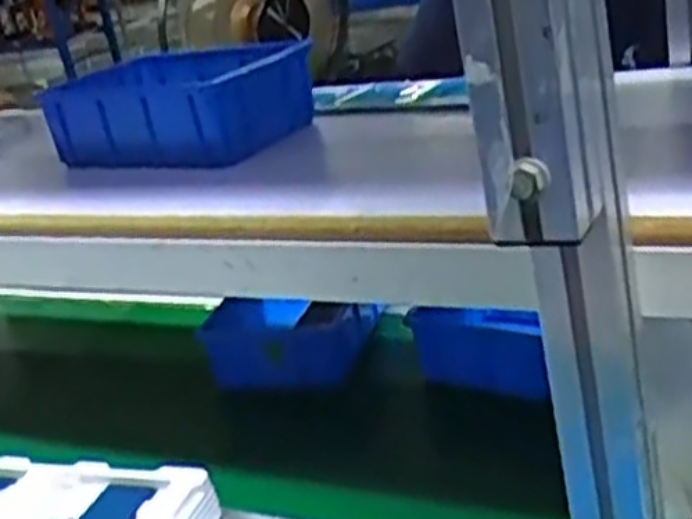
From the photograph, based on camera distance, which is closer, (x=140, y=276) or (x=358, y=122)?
(x=140, y=276)

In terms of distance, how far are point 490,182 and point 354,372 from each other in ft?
1.819

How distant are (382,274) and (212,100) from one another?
0.696ft

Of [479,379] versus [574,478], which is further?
[479,379]

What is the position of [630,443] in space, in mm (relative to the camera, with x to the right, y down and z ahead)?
(144, 93, 497)

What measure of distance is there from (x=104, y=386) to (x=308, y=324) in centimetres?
39.1

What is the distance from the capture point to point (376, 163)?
73.9 cm

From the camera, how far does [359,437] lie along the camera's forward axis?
0.959 m

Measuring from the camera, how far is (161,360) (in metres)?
1.096

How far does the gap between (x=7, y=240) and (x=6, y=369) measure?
0.598 meters

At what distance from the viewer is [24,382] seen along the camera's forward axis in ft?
4.124

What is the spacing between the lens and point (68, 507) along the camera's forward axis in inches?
27.85

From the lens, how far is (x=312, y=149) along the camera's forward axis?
78.3cm

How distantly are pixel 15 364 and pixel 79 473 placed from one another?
563 mm

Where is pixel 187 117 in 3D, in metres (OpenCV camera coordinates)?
(-0.114, -0.102, 0.707)

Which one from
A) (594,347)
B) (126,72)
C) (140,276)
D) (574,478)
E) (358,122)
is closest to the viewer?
(594,347)

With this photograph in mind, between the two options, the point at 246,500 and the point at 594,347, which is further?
the point at 246,500

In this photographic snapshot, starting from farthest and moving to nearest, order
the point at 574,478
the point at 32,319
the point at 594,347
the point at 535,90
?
the point at 32,319
the point at 574,478
the point at 594,347
the point at 535,90

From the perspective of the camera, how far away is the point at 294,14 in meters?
1.701

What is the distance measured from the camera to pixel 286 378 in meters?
0.864

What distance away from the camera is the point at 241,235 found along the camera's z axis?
604mm

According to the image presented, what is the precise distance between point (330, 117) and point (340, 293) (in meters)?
0.242

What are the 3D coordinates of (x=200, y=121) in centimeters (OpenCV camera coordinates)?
(-10.4, -9.8, 70.0)
